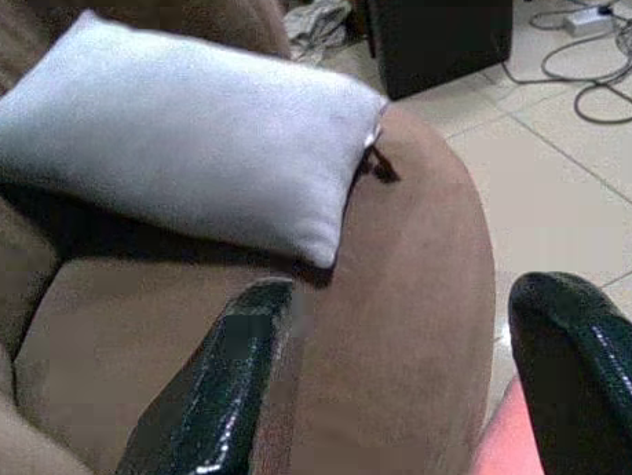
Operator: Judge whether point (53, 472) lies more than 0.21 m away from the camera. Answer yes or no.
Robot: Yes
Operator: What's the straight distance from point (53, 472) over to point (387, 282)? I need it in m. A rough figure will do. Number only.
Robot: 0.32
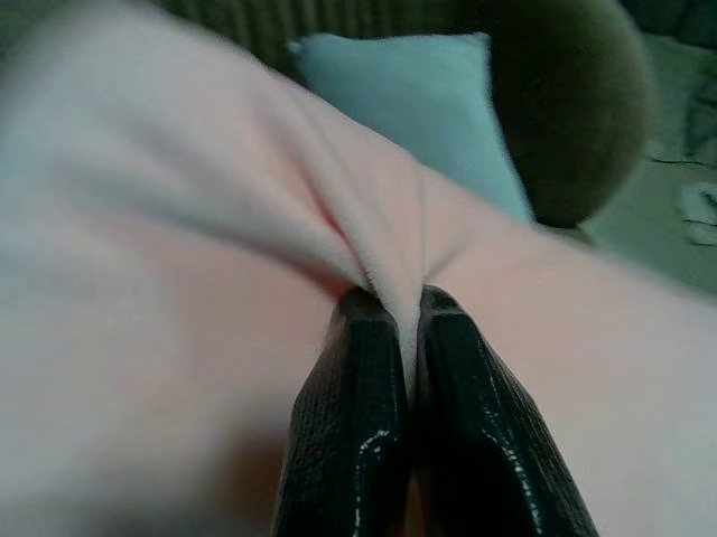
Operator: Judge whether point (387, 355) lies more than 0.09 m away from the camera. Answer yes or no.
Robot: No
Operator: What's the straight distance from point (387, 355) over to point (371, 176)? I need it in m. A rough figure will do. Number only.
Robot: 0.05
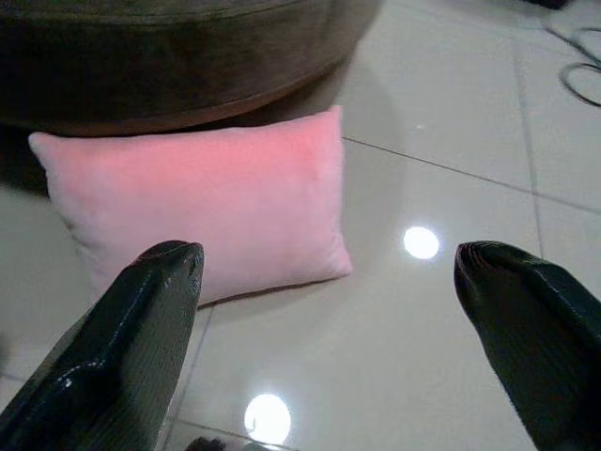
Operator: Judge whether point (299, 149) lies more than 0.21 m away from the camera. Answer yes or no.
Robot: Yes
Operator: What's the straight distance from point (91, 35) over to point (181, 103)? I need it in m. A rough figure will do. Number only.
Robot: 0.11
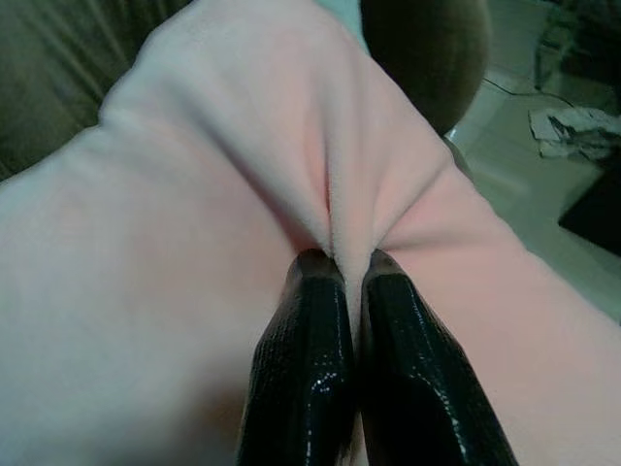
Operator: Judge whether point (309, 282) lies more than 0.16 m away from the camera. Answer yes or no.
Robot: No
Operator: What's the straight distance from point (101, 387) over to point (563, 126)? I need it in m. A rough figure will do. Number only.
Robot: 1.56
